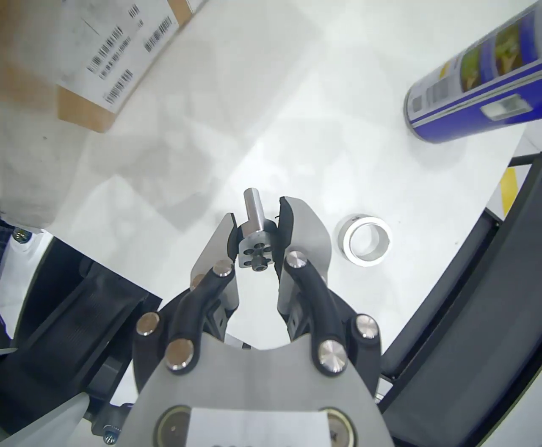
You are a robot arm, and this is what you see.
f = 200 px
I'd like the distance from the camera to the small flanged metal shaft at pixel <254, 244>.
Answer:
Roughly 11.4 centimeters.
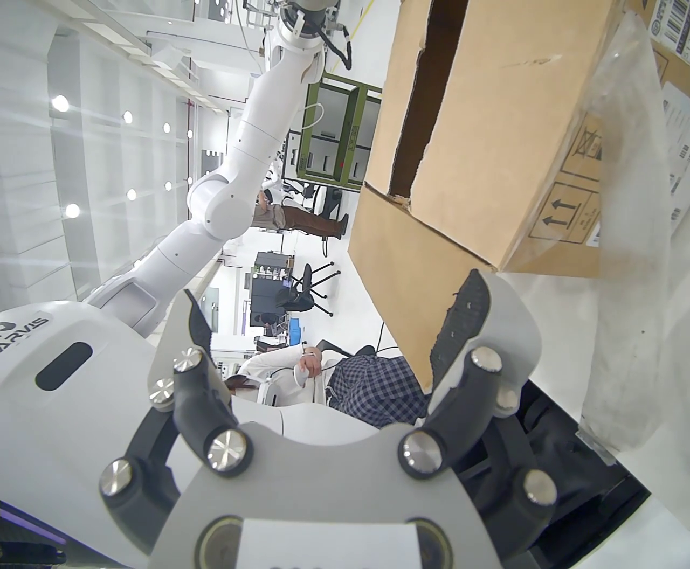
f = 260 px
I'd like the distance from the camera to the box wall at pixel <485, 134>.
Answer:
Roughly 16.7 centimeters.
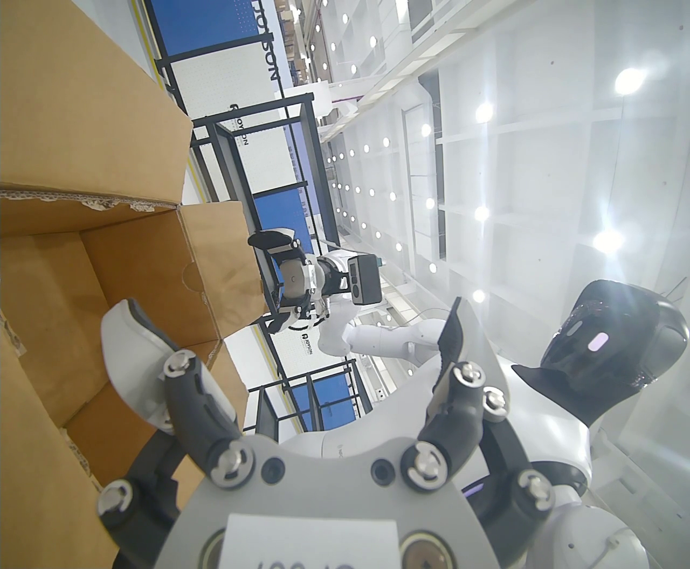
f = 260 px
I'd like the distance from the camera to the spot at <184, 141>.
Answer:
Roughly 34.8 centimeters.
